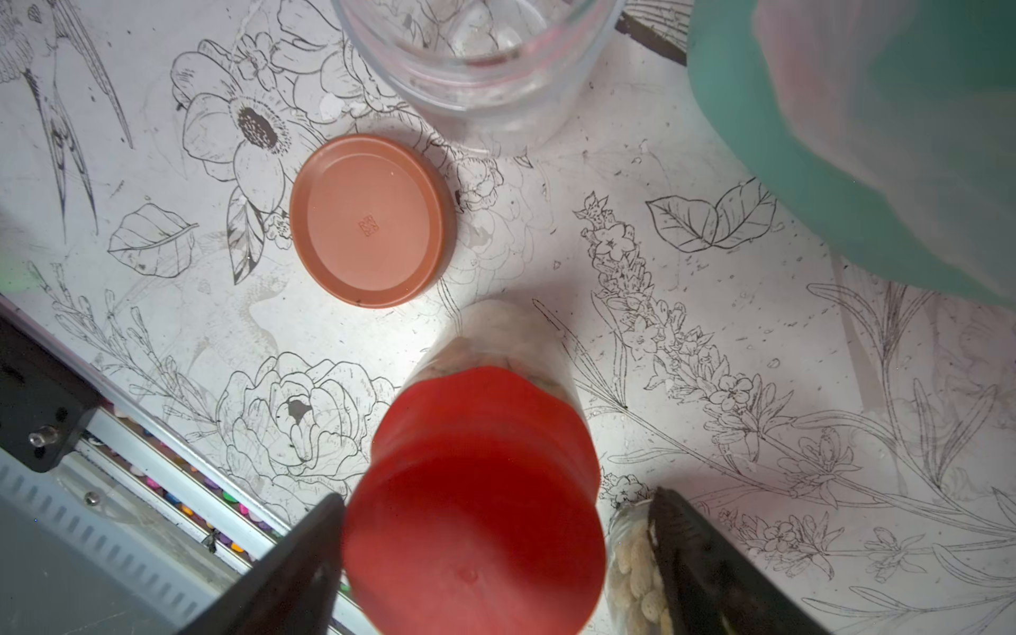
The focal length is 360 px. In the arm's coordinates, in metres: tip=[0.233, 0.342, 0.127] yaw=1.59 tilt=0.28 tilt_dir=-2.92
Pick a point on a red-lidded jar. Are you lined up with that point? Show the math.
Red-lidded jar: pixel (474, 550)
Going straight down, the gripper lands at: (501, 515)
Gap right in the image ≈ -0.005 m
Gap up in the image ≈ 0.004 m
Image right, in the arm's axes = (cos(yaw), sin(yaw)) = (cos(1.59), sin(1.59)) = (-0.019, 1.000)
Image up, in the arm's axes = (-sin(yaw), cos(yaw)) = (-1.000, -0.019)
Move = gap right * image right + gap up * image up = -0.005 * (-0.019, 1.000) + 0.004 * (-1.000, -0.019) = (-0.004, -0.005) m
Target = tip + move = (0.233, 0.342) + (-0.004, -0.005) = (0.229, 0.337) m
Distance to move = sqrt((-0.004)^2 + (-0.005)^2) = 0.006 m
Lined up (within 0.02 m)? 0.006 < 0.02, so yes
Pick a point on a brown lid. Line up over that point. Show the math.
Brown lid: pixel (372, 210)
Going straight down, the gripper lands at: (501, 515)
Gap right in the image ≈ -0.070 m
Gap up in the image ≈ 0.079 m
Image right, in the arm's axes = (cos(yaw), sin(yaw)) = (cos(1.59), sin(1.59)) = (-0.019, 1.000)
Image up, in the arm's axes = (-sin(yaw), cos(yaw)) = (-1.000, -0.019)
Move = gap right * image right + gap up * image up = -0.070 * (-0.019, 1.000) + 0.079 * (-1.000, -0.019) = (-0.078, -0.072) m
Target = tip + move = (0.233, 0.342) + (-0.078, -0.072) = (0.155, 0.270) m
Distance to move = sqrt((-0.078)^2 + (-0.072)^2) = 0.106 m
Lined up to begin with (within 0.02 m)? 0.106 >= 0.02, so no
